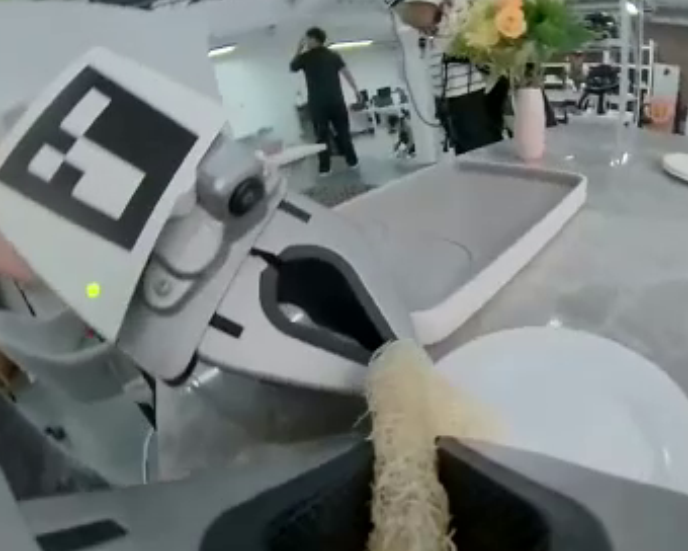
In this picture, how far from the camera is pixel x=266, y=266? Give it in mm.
134 millimetres

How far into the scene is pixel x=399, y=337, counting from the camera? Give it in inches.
5.5 inches

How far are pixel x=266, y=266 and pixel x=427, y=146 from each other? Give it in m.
3.431 metres

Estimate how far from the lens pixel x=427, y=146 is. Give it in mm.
3123 millimetres

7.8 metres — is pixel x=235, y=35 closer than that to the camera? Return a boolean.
True

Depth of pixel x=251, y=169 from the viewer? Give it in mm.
113 millimetres

